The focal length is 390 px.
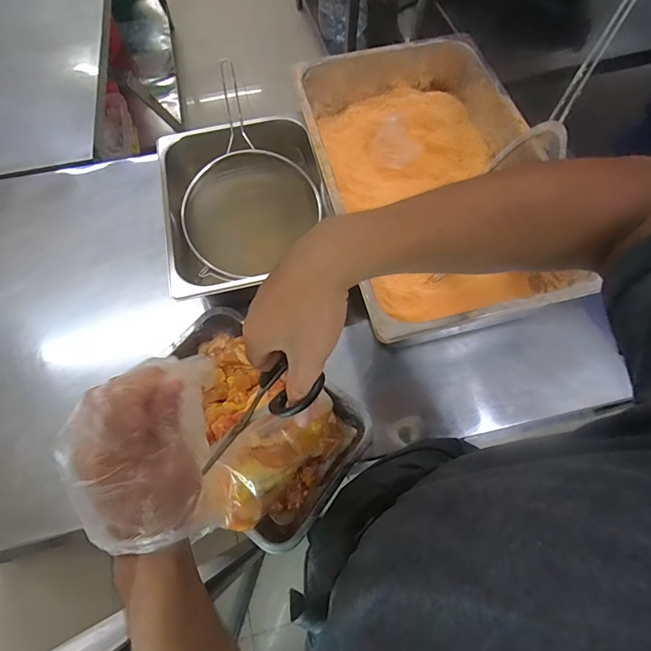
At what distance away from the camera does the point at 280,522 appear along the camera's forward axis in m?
0.510

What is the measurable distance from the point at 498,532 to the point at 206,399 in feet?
1.378

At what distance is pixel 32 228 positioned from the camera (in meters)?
0.710

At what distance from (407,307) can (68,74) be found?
1.334m

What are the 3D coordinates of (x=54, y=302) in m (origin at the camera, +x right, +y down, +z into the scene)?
(-0.465, -0.040, 0.664)

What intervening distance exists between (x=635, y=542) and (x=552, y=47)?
1324mm

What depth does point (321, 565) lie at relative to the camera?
1.369ft

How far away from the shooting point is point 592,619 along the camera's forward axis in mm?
159

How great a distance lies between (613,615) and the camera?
0.156 meters

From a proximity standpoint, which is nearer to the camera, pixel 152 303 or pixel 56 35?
pixel 152 303

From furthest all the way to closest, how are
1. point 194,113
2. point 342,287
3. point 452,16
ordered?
point 194,113, point 452,16, point 342,287

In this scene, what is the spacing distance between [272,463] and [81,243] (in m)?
0.593

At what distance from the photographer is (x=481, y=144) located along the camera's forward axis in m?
0.676

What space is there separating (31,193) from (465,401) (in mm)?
871

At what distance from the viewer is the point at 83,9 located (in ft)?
3.665

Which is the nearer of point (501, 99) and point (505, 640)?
point (505, 640)

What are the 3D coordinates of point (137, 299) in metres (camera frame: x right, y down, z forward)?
(-0.327, -0.045, 0.674)

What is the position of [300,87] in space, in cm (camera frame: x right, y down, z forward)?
(-4.0, -39.0, 63.4)

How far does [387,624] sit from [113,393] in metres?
0.231

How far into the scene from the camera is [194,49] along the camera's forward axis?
2.280m

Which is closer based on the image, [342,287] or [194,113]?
[342,287]

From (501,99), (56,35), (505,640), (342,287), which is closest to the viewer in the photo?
(505,640)

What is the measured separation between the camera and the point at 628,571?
0.533 ft
